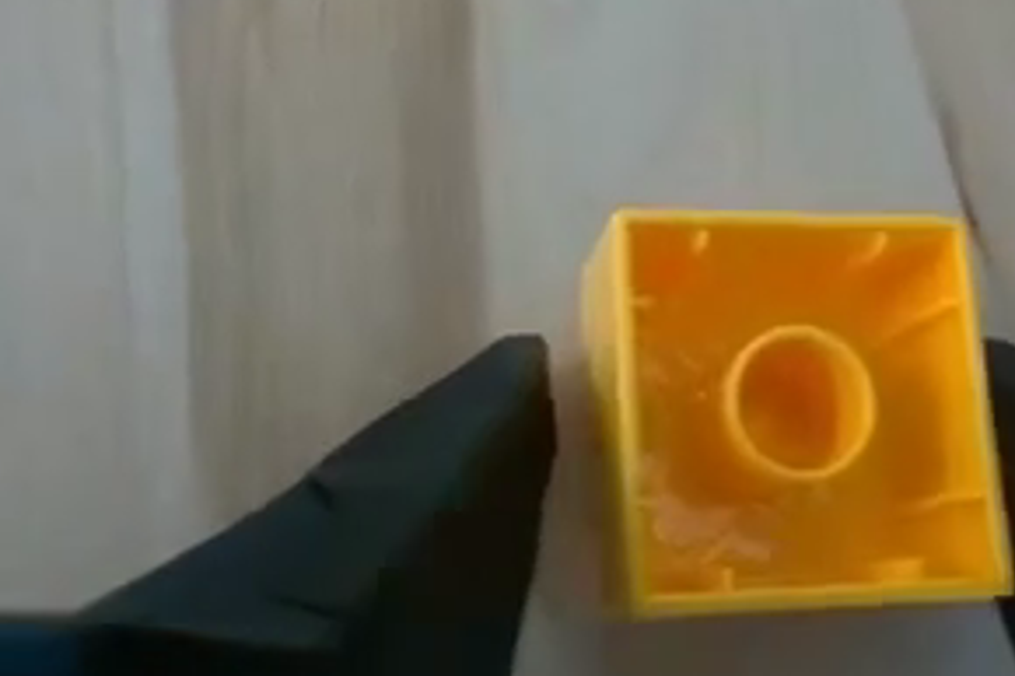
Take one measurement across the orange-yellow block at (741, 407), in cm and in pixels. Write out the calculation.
Physical span ≈ 3.2 cm
Edges: (602, 416), (983, 394)
Apparent span = √((983 - 602)² + (416 - 394)²) = 382 px
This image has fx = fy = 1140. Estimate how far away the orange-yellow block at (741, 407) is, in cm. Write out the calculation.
Depth = focal length · physical span / apparent span = 1140 · 3.2 / 382 = 9.5 cm
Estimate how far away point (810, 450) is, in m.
0.10
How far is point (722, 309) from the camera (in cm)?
9.9
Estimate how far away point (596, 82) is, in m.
0.13
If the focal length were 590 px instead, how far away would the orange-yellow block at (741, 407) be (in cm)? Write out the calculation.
Depth = focal length · physical span / apparent span = 590 · 3.2 / 382 = 4.9 cm
